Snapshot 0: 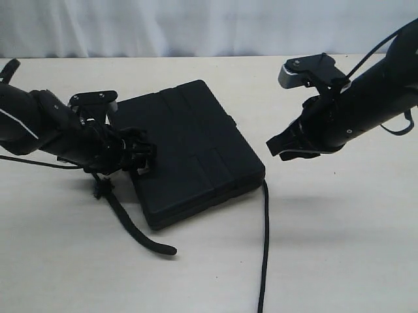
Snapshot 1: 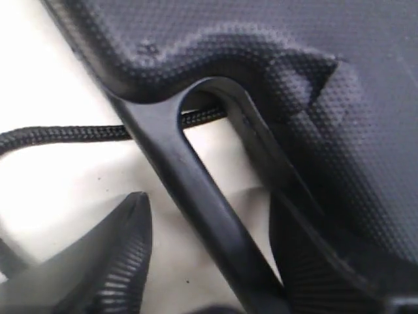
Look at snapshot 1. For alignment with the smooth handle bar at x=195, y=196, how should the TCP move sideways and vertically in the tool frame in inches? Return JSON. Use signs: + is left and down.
{"left_in": 0.2, "down_in": -0.9}

